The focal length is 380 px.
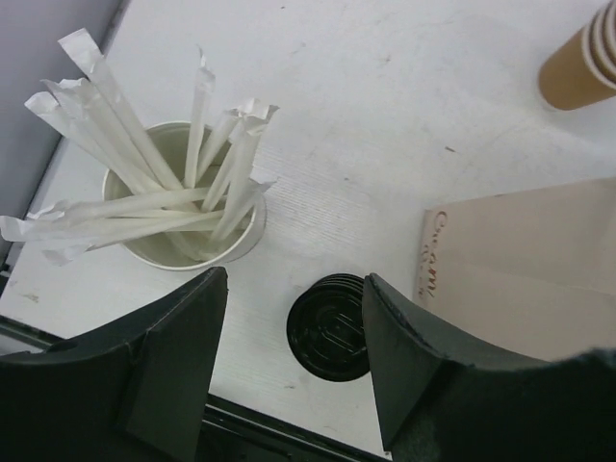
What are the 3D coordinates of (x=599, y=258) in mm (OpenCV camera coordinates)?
(137, 11, 175)

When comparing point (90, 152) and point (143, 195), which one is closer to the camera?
point (90, 152)

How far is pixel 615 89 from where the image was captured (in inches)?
13.79

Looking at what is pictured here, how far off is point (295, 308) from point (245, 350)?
0.100 meters

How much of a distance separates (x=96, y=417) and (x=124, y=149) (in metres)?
0.222

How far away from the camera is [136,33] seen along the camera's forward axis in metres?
0.412

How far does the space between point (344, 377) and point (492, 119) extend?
32.8cm

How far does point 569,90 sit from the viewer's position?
0.387m

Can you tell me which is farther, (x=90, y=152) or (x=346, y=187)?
(x=346, y=187)

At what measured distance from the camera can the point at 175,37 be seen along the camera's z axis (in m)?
0.414

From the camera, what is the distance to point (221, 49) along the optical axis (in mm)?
416

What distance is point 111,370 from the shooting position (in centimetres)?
6.4

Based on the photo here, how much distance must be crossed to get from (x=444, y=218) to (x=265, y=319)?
0.690 ft

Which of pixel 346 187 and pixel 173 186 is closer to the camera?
pixel 173 186

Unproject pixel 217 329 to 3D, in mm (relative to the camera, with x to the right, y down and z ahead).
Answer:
(-32, 34, 136)

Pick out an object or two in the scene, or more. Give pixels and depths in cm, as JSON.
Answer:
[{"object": "black lids", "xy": [328, 328], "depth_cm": 35.7}]

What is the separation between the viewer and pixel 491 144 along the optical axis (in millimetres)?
428

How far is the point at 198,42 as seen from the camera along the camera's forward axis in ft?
1.363
